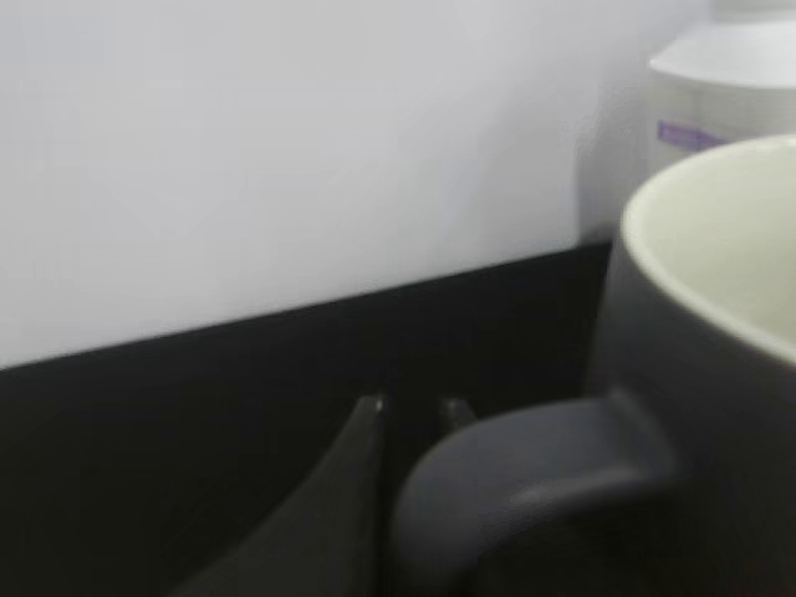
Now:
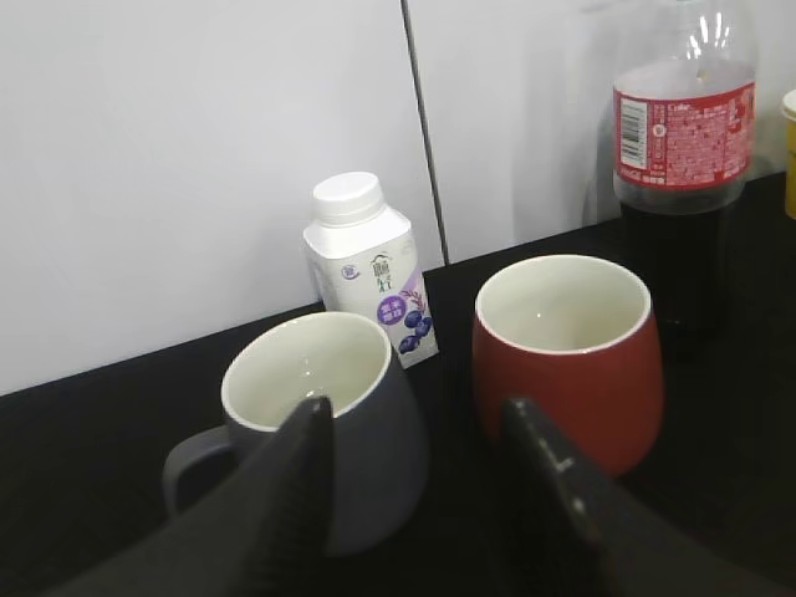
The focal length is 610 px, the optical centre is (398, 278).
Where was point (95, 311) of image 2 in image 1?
[197, 228]
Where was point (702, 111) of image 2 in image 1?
out of view
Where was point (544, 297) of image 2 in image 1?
out of view
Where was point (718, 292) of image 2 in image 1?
out of view
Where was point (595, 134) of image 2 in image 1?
out of view
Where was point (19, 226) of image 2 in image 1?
[73, 48]
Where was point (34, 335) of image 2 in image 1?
[95, 261]
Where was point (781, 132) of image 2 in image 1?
out of view
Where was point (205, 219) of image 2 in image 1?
[406, 63]
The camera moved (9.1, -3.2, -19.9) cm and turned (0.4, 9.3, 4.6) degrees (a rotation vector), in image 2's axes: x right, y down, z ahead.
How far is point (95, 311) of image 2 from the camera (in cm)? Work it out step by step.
Same point in image 1: (197, 228)
Lens distortion: small
Corrected for the turn = (197, 228) rotated by (-0.4, -9.3, -4.6) degrees = (77, 250)
Disparity in y = 250 - 311 = -61 px
Pixels from centre = 250 - 278 = -28 px
Depth = (focal length × move down - pixels from centre × move ahead) / disparity = (610 × (-3.2) - (-28) × (-19.9)) / (-61) = (-1952 - 557.2) / (-61) = -2509.2 / (-61) = 41.1 cm
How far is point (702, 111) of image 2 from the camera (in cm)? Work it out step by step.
Same point in image 1: out of view, so can't triangulate
Depth by eye ≈ 26.8 cm
